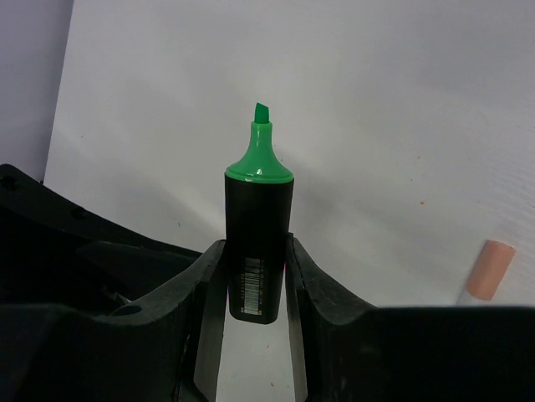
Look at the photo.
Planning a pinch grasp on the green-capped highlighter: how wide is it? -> 1.0 inches
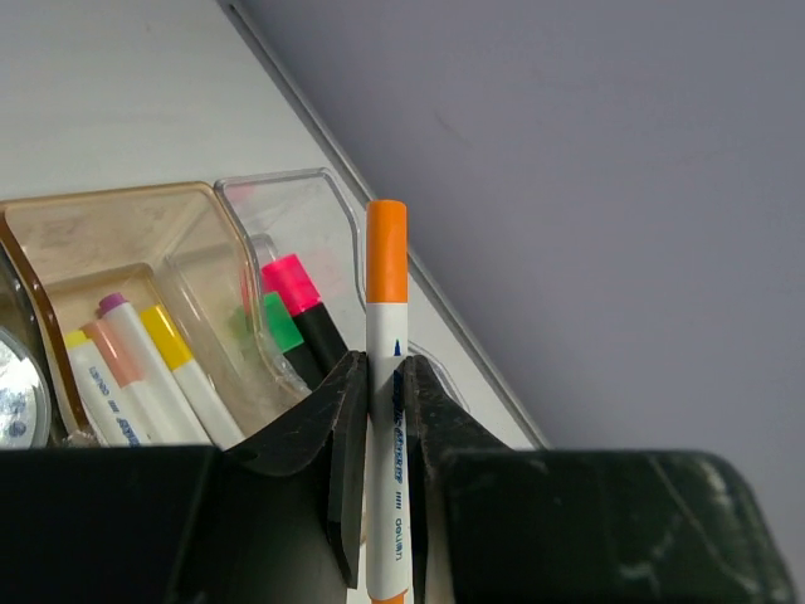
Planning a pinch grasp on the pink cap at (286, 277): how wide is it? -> 0.8 inches
